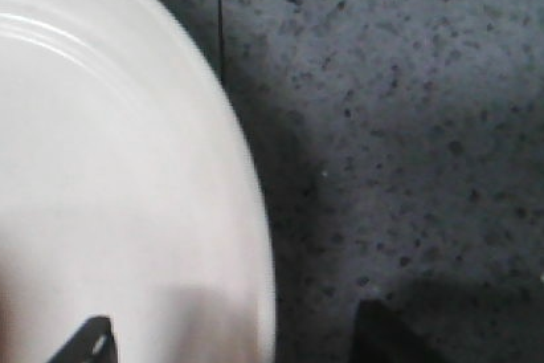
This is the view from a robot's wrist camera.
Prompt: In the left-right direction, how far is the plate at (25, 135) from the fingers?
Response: Maybe 2 inches left.

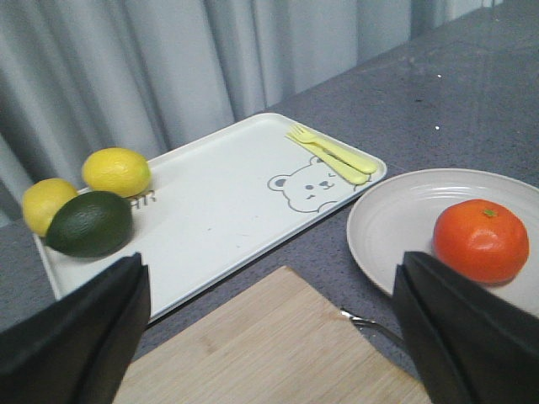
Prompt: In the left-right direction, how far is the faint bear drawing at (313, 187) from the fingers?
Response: Maybe 2 inches right.

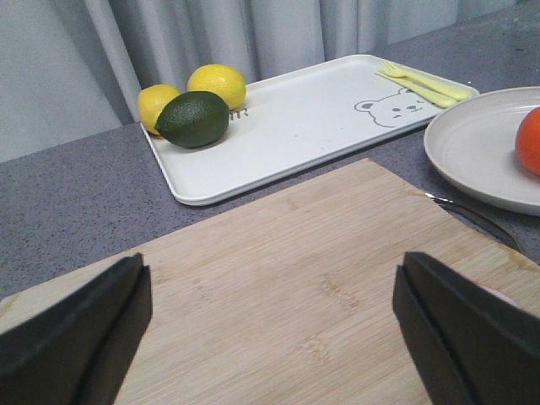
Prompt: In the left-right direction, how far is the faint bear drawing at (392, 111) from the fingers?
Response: Maybe 6 inches right.

